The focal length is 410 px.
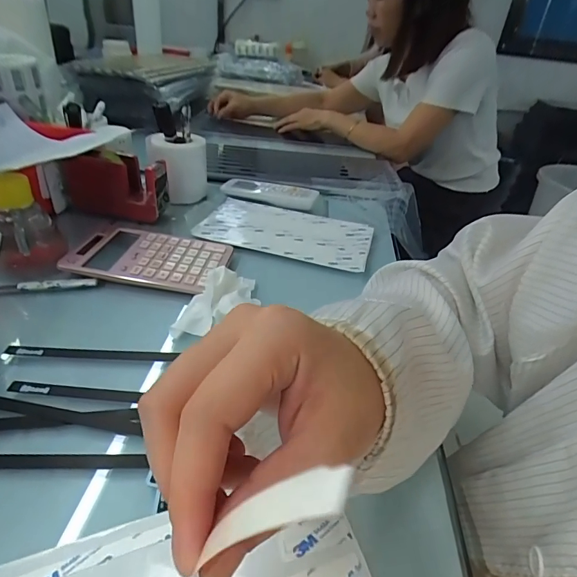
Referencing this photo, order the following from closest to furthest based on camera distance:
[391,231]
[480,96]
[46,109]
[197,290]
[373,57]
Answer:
[197,290] < [391,231] < [46,109] < [480,96] < [373,57]

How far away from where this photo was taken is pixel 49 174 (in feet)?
1.846

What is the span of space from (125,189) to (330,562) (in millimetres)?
538

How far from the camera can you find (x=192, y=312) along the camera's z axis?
0.402 meters

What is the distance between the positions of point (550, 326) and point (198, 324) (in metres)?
0.287

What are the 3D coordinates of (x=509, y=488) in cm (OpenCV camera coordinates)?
(14.7, 13.3, 27.3)

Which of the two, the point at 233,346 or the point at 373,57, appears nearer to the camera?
the point at 233,346

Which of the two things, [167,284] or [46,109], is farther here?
[46,109]

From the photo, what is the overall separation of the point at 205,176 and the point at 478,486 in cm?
58.7

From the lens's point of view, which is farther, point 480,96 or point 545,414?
point 480,96

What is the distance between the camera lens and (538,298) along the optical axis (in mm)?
271

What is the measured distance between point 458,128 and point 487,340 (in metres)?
0.784

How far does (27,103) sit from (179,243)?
0.421 meters

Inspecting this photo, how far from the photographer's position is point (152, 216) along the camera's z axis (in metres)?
0.597

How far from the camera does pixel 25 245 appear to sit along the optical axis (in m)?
0.464

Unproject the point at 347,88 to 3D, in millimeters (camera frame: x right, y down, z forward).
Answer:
(162, -550, 1129)

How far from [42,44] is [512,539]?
1.033 metres

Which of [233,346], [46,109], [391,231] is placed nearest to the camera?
[233,346]

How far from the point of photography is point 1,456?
0.282 meters

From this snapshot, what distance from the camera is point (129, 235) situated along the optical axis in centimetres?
53.2

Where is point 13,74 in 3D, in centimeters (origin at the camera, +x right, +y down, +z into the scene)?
(-44.0, -34.2, 65.5)

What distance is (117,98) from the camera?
1052 millimetres

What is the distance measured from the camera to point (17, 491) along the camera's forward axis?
266 millimetres
